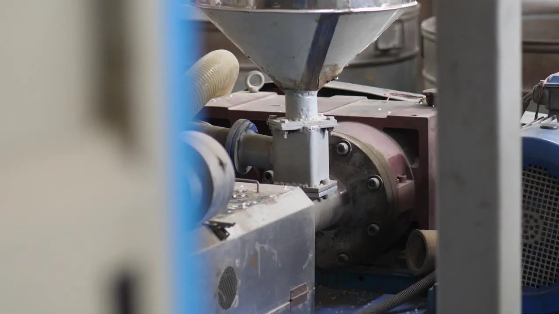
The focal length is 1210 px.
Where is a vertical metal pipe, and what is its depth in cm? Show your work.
Location: (301, 105)
Edge pixels: (285, 103), (317, 107)
Span in the image = √((317 - 285)² + (107 - 103)²) = 32 px
Actual span ≈ 10.1 cm
Distance = focal length · actual span / span in the image = 1210 · 10.1 / 32 = 381.9 cm
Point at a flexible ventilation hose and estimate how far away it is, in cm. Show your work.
Location: (212, 78)
Edge pixels: (189, 117), (231, 53)
Span in the image = √((231 - 189)² + (117 - 53)²) = 77 px
Actual span ≈ 24.6 cm
Distance = focal length · actual span / span in the image = 1210 · 24.6 / 77 = 386.6 cm
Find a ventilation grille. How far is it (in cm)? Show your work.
Location: (227, 288)
Edge pixels: (225, 309), (229, 267)
Span in the image = √((229 - 225)² + (309 - 267)²) = 42 px
Actual span ≈ 11.0 cm
Distance = focal length · actual span / span in the image = 1210 · 11.0 / 42 = 316.9 cm
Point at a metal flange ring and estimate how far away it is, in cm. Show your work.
Location: (236, 141)
Edge pixels: (236, 171), (241, 119)
Span in the image = √((241 - 236)² + (171 - 119)²) = 52 px
Actual span ≈ 16.6 cm
Distance = focal length · actual span / span in the image = 1210 · 16.6 / 52 = 386.3 cm
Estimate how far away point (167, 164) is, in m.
1.879
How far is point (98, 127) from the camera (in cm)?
184.6
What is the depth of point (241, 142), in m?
3.829
